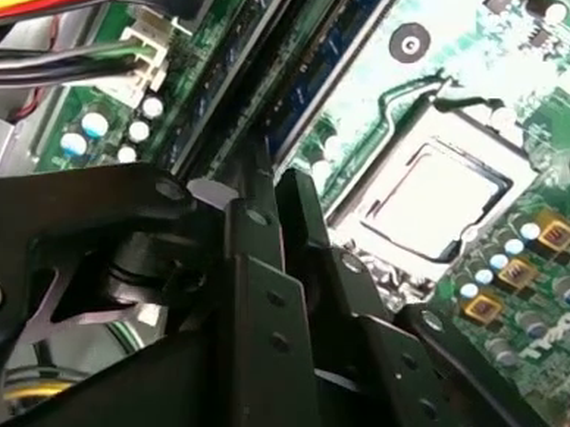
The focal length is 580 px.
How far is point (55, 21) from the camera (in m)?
0.17
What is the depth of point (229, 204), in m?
0.13
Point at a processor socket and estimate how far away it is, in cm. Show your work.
Position in the image: (432, 190)
Endpoints: (370, 252), (492, 130)
Size in pixels = sqrt((492 - 370)**2 + (252 - 130)**2) = 173 px
Actual size ~ 5.4 cm
Distance = focal length * actual size / size in pixels = 580 * 5.4 / 173 = 18.1 cm
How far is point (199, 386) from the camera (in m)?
0.08
